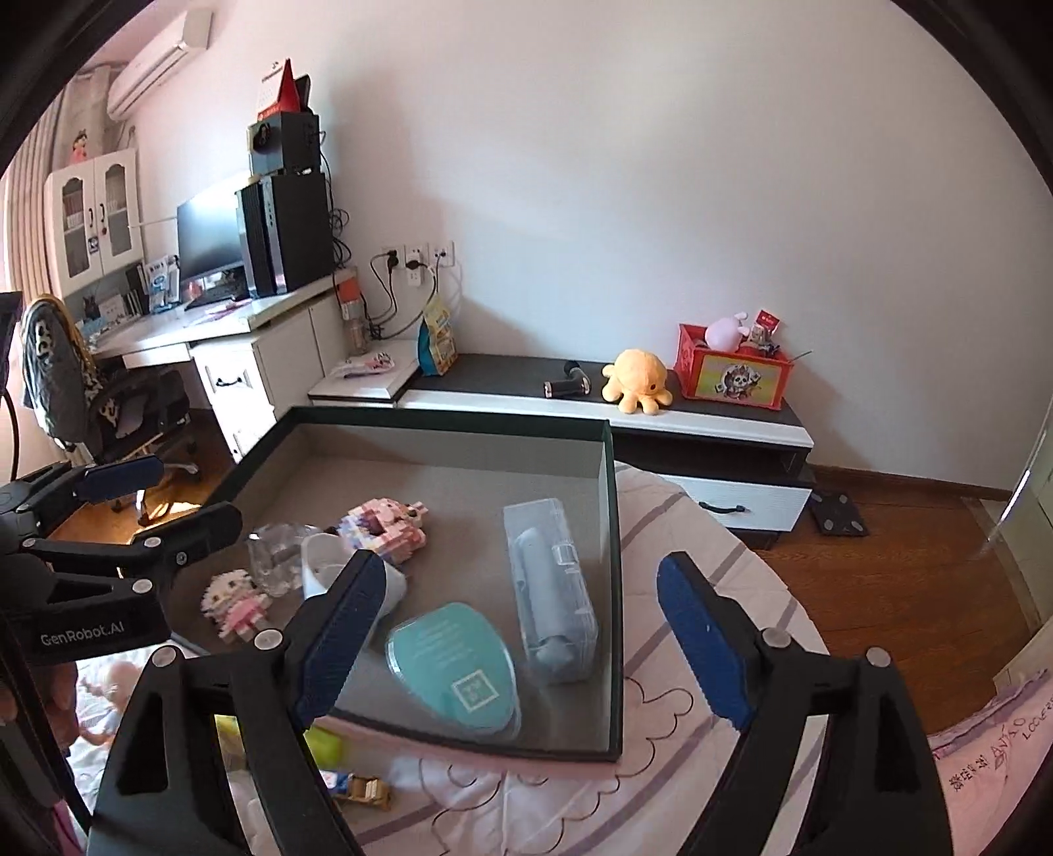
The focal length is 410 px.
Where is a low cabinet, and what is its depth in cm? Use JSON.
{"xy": [501, 373], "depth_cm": 122.6}
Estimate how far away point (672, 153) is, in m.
0.886
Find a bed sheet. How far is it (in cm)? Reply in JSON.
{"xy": [692, 758], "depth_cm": 14.8}
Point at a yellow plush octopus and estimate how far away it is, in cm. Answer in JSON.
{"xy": [634, 382], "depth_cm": 101.8}
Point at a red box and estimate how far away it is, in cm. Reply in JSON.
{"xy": [738, 373], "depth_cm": 102.6}
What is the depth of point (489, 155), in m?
0.979
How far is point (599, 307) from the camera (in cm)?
120.6
